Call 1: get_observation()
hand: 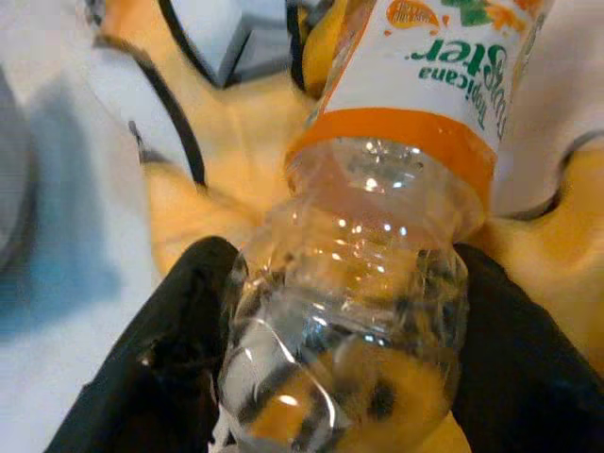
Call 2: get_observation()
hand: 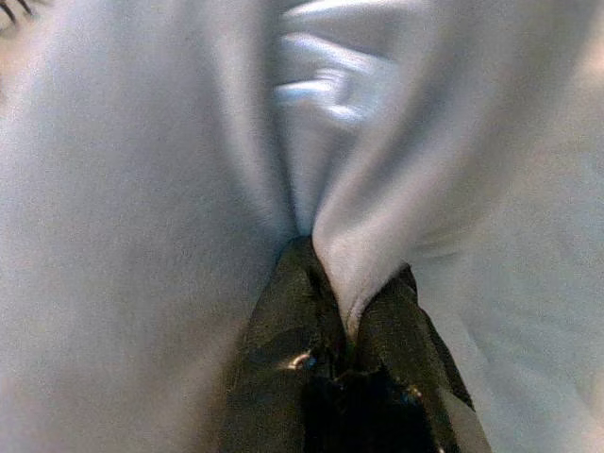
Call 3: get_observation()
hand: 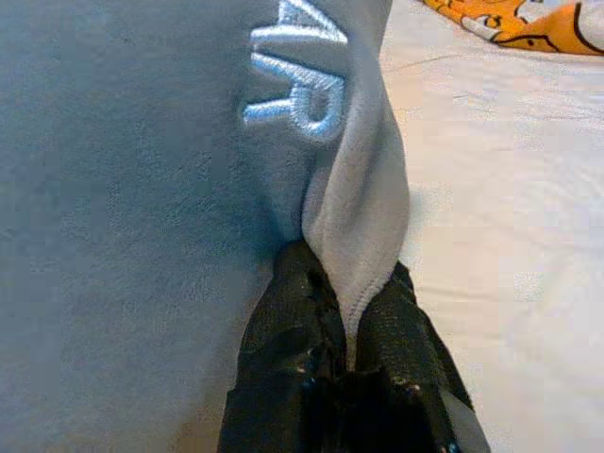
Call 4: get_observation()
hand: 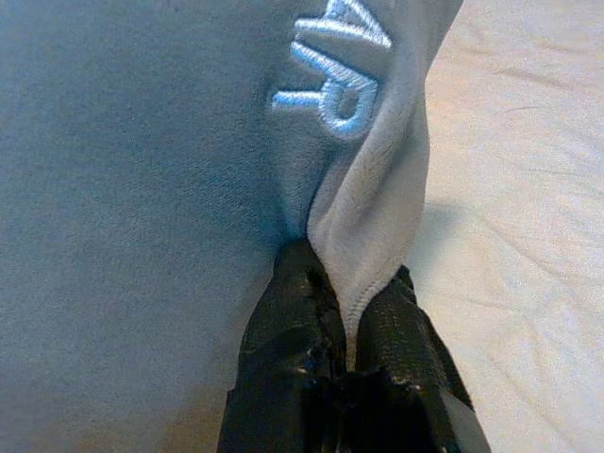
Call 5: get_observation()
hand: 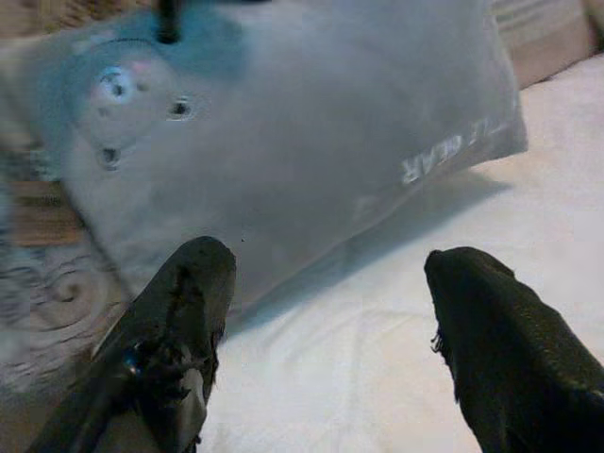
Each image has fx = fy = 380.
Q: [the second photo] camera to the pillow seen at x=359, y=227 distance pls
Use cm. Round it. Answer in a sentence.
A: That's 7 cm.
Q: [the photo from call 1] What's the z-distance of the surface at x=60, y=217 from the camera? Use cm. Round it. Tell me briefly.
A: 25 cm.
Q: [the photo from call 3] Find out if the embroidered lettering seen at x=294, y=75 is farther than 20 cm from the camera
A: No
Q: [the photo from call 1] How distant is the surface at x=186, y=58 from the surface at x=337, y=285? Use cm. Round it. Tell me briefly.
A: Roughly 14 cm in a straight line.
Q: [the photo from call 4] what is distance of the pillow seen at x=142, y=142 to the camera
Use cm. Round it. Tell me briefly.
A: Estimated at 8 cm.
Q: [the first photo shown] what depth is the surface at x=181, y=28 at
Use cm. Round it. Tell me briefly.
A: Looks like 17 cm.
